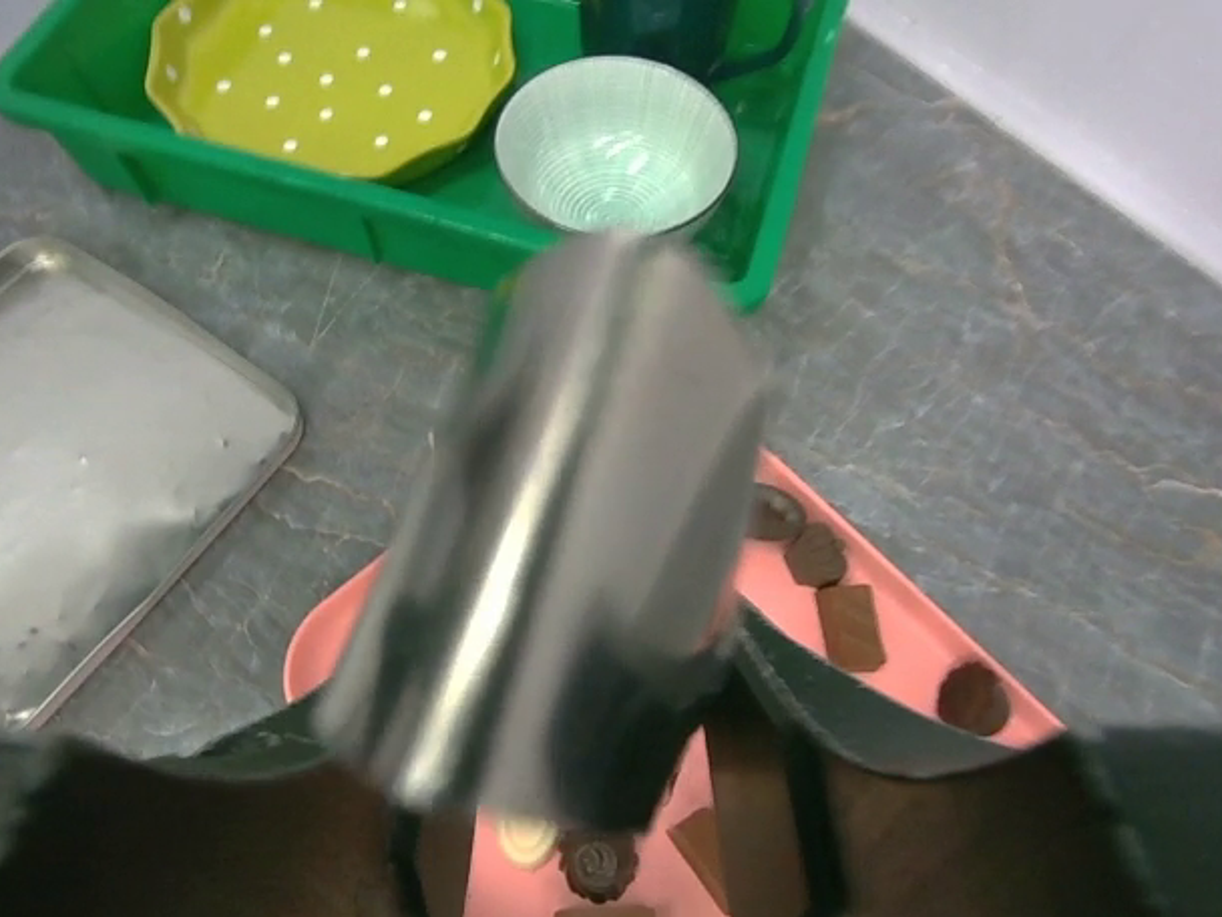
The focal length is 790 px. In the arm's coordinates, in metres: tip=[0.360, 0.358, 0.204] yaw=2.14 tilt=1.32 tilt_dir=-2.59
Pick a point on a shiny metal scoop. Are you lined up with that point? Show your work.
Shiny metal scoop: pixel (535, 654)
Spot straight below the gripper: (595, 593)
Offset right in the image ≈ -0.009 m
Offset up in the image ≈ -0.027 m
Image right, in the arm's axes = (cos(yaw), sin(yaw)) = (cos(2.14), sin(2.14)) = (-0.539, 0.842)
Image up, in the arm's axes = (-sin(yaw), cos(yaw)) = (-0.842, -0.539)
Move = offset right × image right + offset up × image up = -0.009 × (-0.539, 0.842) + (-0.027) × (-0.842, -0.539) = (0.028, 0.007) m
Goal = tip + move = (0.360, 0.358) + (0.028, 0.007) = (0.388, 0.365) m
Length of the move = √(0.028² + 0.007²) = 0.029 m
Lined up (within 0.02 m)? 0.029 ≥ 0.02, so no
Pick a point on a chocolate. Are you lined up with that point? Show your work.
Chocolate: pixel (817, 554)
Spot straight below the gripper: (595, 593)
Offset right in the image ≈ 0.101 m
Offset up in the image ≈ 0.071 m
Image right, in the arm's axes = (cos(yaw), sin(yaw)) = (cos(2.14), sin(2.14)) = (-0.539, 0.842)
Image up, in the arm's axes = (-sin(yaw), cos(yaw)) = (-0.842, -0.539)
Move = offset right × image right + offset up × image up = 0.101 × (-0.539, 0.842) + 0.071 × (-0.842, -0.539) = (-0.114, 0.047) m
Goal = tip + move = (0.360, 0.358) + (-0.114, 0.047) = (0.246, 0.405) m
Length of the move = √((-0.114)² + 0.047²) = 0.123 m
Lined up (within 0.02 m)? 0.123 ≥ 0.02, so no
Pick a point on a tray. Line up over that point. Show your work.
Tray: pixel (71, 81)
Spot straight below the gripper: (595, 593)
Offset right in the image ≈ -0.255 m
Offset up in the image ≈ 0.306 m
Image right, in the arm's axes = (cos(yaw), sin(yaw)) = (cos(2.14), sin(2.14)) = (-0.539, 0.842)
Image up, in the arm's axes = (-sin(yaw), cos(yaw)) = (-0.842, -0.539)
Move = offset right × image right + offset up × image up = -0.255 × (-0.539, 0.842) + 0.306 × (-0.842, -0.539) = (-0.120, -0.380) m
Goal = tip + move = (0.360, 0.358) + (-0.120, -0.380) = (0.240, -0.022) m
Length of the move = √((-0.120)² + (-0.380)²) = 0.398 m
Already lined up (within 0.02 m)? 0.398 ≥ 0.02, so no
